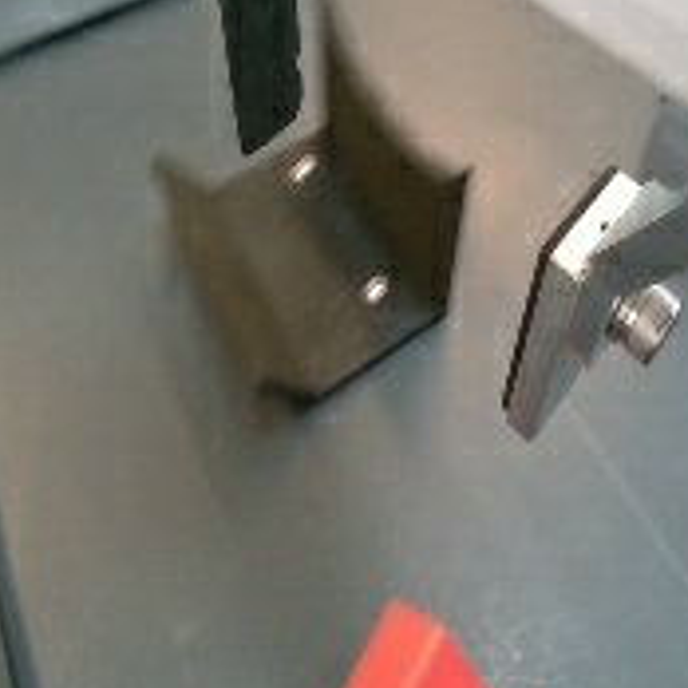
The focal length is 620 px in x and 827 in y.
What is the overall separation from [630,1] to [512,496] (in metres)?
0.225

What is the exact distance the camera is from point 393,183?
1.001 feet

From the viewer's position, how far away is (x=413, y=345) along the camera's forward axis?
1.008 ft

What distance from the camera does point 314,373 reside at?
292mm

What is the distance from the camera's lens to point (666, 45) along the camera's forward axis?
64mm

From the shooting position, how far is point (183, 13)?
1.404 ft

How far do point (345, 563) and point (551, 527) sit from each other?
3.54 inches

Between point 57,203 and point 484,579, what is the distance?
27.6cm

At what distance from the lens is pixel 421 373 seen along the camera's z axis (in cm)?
30.0

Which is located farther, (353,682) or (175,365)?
(175,365)

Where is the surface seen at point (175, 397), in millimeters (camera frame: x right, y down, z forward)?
(-80, 19, 296)

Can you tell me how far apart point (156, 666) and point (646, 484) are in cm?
21.8

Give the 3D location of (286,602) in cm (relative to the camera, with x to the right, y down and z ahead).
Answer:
(-2.3, 8.0, 25.3)

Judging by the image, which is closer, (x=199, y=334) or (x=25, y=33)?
(x=199, y=334)

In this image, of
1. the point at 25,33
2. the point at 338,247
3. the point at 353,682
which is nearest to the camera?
the point at 353,682

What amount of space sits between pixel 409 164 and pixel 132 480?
16.6 cm

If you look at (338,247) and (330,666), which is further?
(338,247)

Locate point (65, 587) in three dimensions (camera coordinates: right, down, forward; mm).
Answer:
(-116, 76, 257)

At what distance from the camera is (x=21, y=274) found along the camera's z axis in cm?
33.0

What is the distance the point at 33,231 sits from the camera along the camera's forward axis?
34.3cm

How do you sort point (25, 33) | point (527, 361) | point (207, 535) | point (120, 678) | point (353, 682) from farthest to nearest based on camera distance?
point (25, 33) → point (207, 535) → point (120, 678) → point (353, 682) → point (527, 361)

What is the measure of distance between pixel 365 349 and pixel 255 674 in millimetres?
120

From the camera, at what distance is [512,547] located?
26.1 cm
